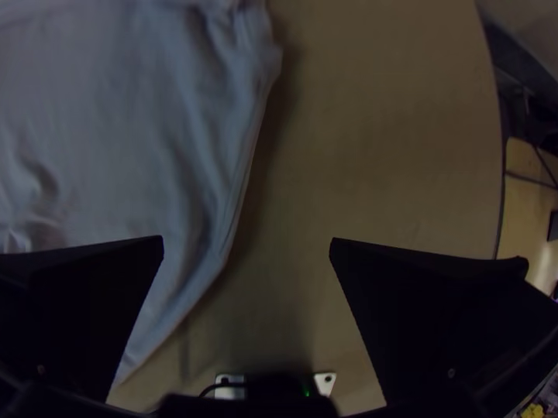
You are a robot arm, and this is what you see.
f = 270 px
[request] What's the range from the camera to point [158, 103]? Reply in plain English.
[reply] 174 mm or so.
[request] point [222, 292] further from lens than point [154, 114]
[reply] Yes
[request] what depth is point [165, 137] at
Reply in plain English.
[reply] I'd say 178 mm.
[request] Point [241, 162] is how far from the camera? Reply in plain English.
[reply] 189 mm or so.
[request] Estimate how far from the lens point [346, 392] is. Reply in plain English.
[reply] About 240 mm.
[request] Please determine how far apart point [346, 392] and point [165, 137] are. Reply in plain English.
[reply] 313 mm
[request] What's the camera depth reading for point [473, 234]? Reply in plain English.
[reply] Around 239 mm.
